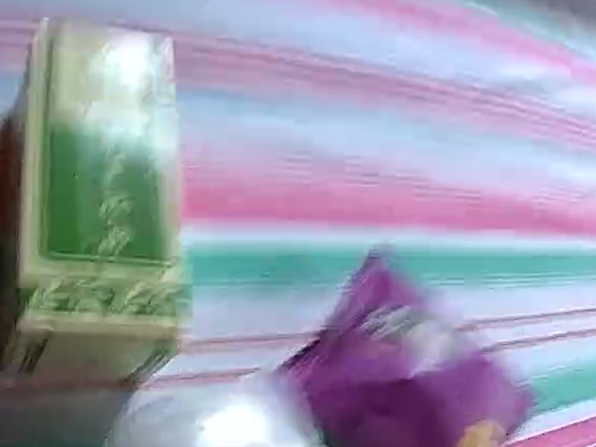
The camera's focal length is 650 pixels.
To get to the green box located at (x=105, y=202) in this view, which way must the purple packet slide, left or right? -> left
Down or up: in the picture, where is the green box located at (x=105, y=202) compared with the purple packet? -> up
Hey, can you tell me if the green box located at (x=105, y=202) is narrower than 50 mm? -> yes
